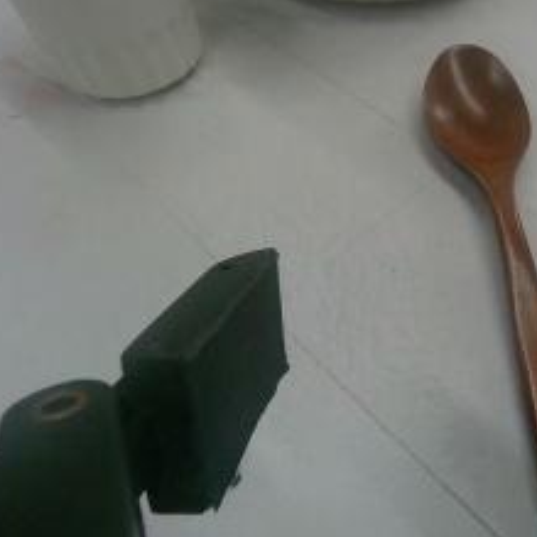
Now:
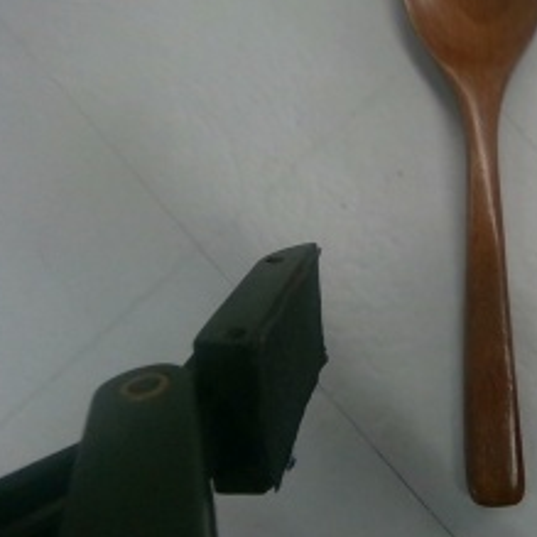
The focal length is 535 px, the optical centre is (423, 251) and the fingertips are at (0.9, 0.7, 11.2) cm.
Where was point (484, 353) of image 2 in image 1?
out of view
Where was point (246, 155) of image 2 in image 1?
[309, 240]
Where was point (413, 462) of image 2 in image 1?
[485, 498]
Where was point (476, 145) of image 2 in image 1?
[497, 210]
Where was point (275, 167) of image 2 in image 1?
[334, 247]
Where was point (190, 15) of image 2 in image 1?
[266, 155]
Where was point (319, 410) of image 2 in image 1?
[382, 449]
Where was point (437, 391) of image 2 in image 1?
[501, 421]
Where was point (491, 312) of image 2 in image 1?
out of view
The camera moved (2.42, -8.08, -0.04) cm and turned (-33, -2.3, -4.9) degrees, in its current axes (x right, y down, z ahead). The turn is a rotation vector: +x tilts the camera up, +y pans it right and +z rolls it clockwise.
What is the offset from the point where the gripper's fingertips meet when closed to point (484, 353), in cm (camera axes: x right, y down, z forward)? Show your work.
Same point in image 1: out of view, so can't triangulate
Estimated depth ≈ 15.0 cm
Right of the camera = (x - centre x) × depth / focal length = (484 - 423) × 15.0 / 535 = 1.7 cm
Down from the camera = (y - centre y) × depth / focal length = (353 - 251) × 15.0 / 535 = 2.9 cm
Offset = (right, down, depth) - fingertips = (1.7, 2.9, 15.0) - (0.9, 0.7, 11.2) = (0.8, 2.2, 3.8) cm
Would the fingertips close on that exact spot? no
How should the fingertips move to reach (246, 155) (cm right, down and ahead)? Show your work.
Same point in image 1: (309, 240)
Lens distortion: small
Without the rotation = (309, 240) rotated by (33, 2.3, 4.9) degrees = (327, -122)
Shift in y = -122 - 155 = -277 px
Pixels from centre = -122 - 251 = -373 px
Depth = (focal length × move down - pixels from centre × move ahead) / shift = (535 × (-8.08) - (-373) × (-0.04)) / (-277) = (-4322.8 - 14.92) / (-277) = -4337.72 / (-277) = 15.7 cm
Right of the camera = (x - centre x) × depth / focal length = (246 - 423) × 15.7 / 535 = -5.2 cm
Down from the camera = (y - centre y) × depth / focal length = (155 - 251) × 15.7 / 535 = -2.8 cm
Offset = (right, down, depth) - fingertips = (-5.2, -2.8, 15.7) - (0.9, 0.7, 11.2) = (-6.1, -3.5, 4.5) cm
Would the fingertips close on that exact spot? no
